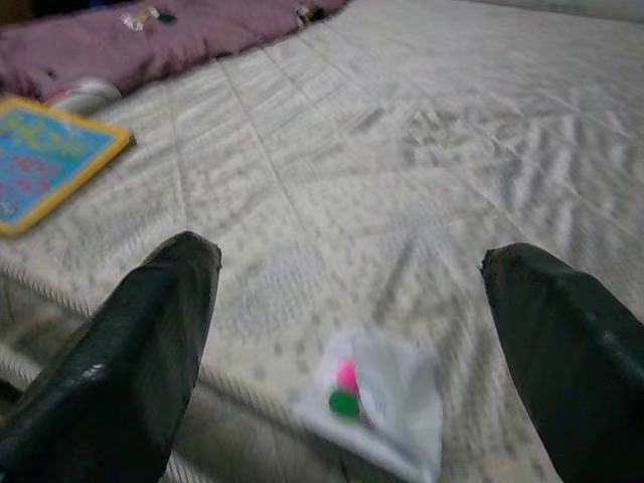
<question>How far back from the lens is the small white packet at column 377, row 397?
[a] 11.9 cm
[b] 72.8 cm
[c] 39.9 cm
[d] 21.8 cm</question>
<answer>d</answer>
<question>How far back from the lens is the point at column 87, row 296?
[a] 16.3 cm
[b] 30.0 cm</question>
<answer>b</answer>
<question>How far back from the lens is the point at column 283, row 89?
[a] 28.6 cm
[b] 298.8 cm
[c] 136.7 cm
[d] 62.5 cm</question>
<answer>d</answer>
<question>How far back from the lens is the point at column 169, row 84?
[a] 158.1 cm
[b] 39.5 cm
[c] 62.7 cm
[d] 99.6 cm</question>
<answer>c</answer>
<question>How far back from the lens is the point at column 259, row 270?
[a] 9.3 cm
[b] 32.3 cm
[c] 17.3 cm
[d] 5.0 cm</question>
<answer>b</answer>
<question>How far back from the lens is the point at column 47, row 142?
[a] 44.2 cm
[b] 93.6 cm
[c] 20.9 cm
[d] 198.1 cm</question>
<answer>a</answer>
